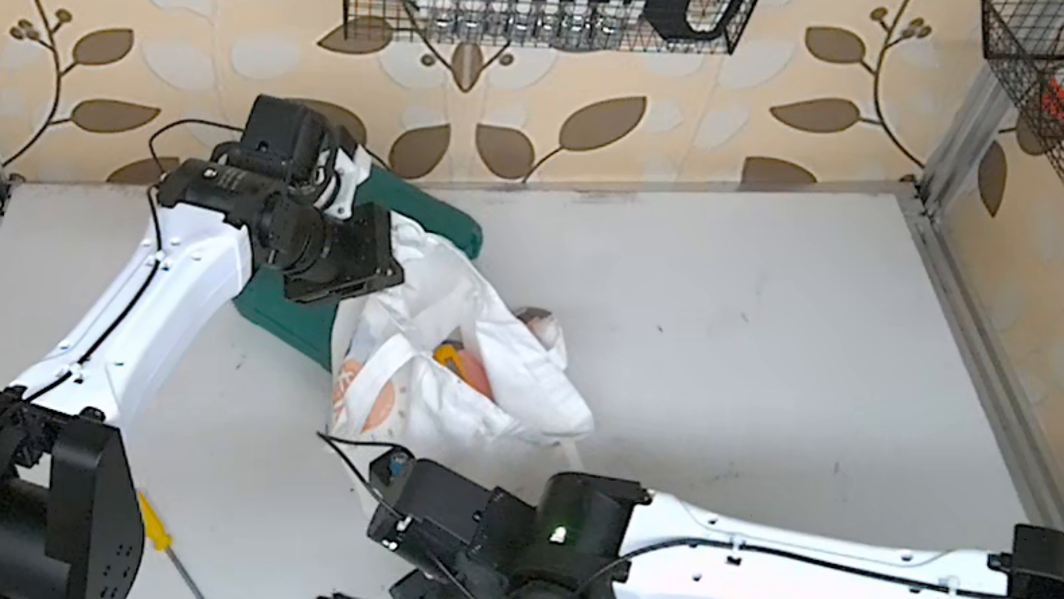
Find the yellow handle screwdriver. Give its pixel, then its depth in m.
(151, 517), 0.940 m
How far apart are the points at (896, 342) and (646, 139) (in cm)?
36.4
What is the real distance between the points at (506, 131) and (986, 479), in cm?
63.4
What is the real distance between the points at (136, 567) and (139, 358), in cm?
12.2
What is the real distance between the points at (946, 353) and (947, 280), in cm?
11.9
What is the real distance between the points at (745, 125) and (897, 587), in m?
0.818
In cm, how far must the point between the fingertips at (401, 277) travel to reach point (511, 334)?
11.3
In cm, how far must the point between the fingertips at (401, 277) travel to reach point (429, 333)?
13.5
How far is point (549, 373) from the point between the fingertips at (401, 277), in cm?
16.5
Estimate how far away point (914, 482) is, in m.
0.983
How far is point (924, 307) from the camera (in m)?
1.119
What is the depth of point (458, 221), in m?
1.143
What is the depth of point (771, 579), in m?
0.493
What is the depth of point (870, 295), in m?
1.144
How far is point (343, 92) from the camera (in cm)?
115.1
